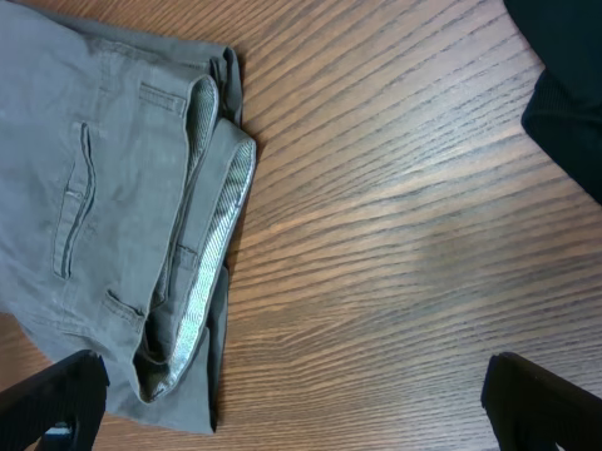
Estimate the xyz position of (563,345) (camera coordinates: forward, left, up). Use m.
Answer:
(0.210, -0.135, -0.062)

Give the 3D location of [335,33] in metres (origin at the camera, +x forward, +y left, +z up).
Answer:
(0.237, -0.020, 0.113)

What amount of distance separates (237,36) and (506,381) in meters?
0.252

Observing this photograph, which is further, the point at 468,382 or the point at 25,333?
the point at 25,333

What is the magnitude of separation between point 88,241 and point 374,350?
241 mm

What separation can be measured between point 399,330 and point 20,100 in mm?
364

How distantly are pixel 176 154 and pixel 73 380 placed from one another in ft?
0.683

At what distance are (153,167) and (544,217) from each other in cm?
24.3

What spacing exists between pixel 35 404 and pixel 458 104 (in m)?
0.216

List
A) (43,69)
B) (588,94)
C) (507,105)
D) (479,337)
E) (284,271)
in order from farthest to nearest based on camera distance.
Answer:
(43,69)
(284,271)
(479,337)
(507,105)
(588,94)

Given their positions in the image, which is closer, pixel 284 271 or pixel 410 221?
pixel 410 221

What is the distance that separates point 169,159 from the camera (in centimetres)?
27.4

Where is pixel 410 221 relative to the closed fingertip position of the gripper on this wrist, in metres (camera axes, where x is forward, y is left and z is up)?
(0.139, -0.065, 0.037)

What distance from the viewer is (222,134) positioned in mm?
260

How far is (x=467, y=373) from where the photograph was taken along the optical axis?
233mm

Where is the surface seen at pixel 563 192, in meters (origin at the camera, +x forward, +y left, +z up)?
(0.200, -0.129, 0.016)

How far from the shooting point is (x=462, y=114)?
0.215 m

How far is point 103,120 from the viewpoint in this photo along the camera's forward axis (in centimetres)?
30.2

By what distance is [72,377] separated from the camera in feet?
0.265

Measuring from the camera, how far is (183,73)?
10.30 inches

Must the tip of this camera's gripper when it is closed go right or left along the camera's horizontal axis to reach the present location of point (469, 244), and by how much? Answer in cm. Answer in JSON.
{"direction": "right", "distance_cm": 9.3}

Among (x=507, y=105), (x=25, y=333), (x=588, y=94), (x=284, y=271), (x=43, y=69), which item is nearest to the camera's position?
(x=588, y=94)

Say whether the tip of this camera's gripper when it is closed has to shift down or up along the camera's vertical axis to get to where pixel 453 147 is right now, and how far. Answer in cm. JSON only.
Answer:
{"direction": "up", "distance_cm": 7.6}

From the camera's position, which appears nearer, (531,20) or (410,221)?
(531,20)

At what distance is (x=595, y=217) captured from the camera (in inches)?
7.71

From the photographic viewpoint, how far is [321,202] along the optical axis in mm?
256

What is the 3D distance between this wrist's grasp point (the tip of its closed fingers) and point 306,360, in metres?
0.192
